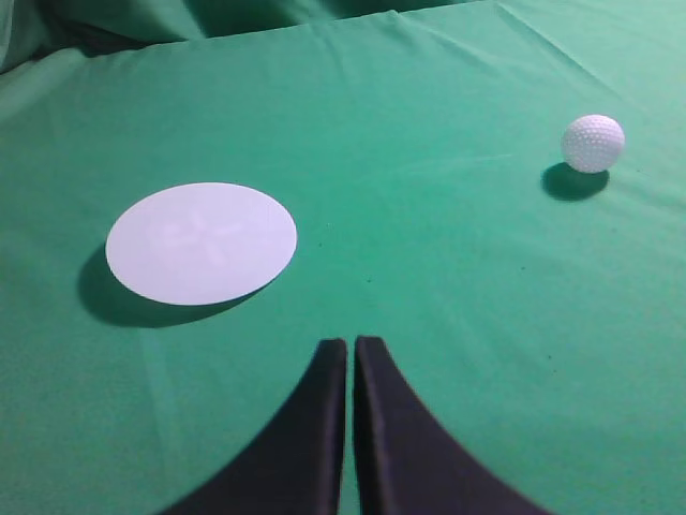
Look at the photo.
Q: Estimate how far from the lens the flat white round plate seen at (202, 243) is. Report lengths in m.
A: About 0.339 m.
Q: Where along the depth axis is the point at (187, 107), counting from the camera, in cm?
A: 51.1 cm from the camera.
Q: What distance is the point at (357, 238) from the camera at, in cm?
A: Somewhere near 34.3 cm.
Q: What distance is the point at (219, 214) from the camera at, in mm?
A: 361 mm, roughly.
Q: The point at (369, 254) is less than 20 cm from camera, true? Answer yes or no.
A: No.
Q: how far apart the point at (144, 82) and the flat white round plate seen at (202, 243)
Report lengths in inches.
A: Looks like 12.2 in.
